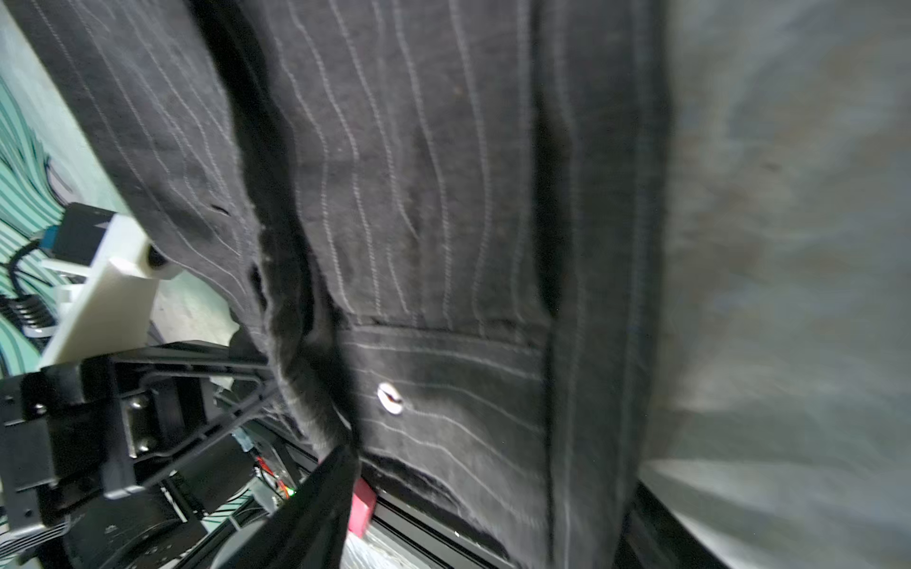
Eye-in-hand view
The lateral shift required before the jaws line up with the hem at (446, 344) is 0.4cm left.
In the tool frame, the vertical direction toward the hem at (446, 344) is up.
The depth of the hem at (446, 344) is 9.0cm.
